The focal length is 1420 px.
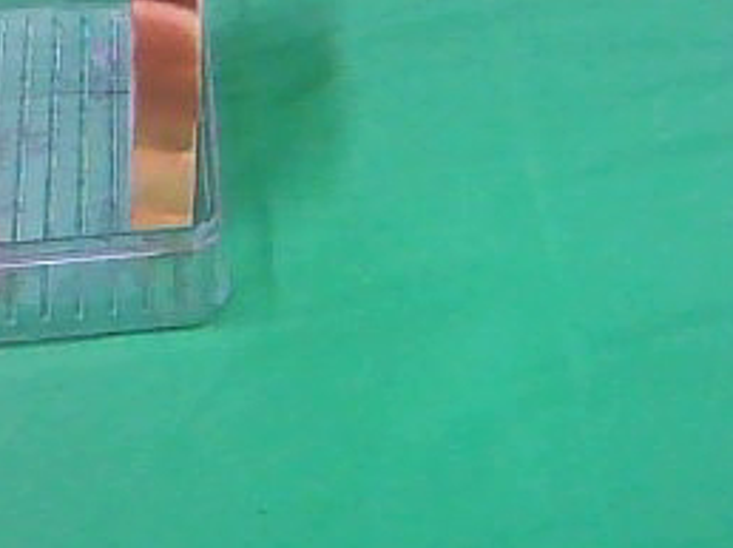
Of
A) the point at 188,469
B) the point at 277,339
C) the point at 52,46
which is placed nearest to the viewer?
the point at 188,469

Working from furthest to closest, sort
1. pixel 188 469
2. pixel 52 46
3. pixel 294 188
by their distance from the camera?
pixel 52 46 → pixel 294 188 → pixel 188 469

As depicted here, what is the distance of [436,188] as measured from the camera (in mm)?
498

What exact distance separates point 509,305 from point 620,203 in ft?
0.20

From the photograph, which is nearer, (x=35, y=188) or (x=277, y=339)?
(x=277, y=339)

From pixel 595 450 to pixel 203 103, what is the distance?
168 millimetres

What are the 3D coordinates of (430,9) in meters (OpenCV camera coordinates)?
(0.025, -0.103, 0.564)

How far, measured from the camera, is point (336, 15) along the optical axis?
0.56 m

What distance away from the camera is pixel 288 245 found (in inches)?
18.92

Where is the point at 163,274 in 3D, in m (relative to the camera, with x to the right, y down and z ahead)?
(-0.063, 0.000, 0.443)

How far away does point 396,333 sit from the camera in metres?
0.46

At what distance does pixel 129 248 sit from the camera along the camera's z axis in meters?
0.43

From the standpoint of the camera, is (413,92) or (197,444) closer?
(197,444)

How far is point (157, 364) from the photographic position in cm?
44.7

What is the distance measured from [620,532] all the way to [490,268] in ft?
0.35

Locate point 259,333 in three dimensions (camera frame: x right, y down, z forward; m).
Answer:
(-0.034, 0.019, 0.456)

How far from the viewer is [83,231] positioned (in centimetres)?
48.9

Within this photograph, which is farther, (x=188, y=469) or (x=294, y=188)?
(x=294, y=188)

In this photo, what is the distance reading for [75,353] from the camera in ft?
1.48

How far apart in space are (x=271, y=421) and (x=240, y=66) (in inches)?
6.55

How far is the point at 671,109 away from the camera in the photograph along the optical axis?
0.53 meters

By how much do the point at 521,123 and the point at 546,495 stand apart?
6.29 inches

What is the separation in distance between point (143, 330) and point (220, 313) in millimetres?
25
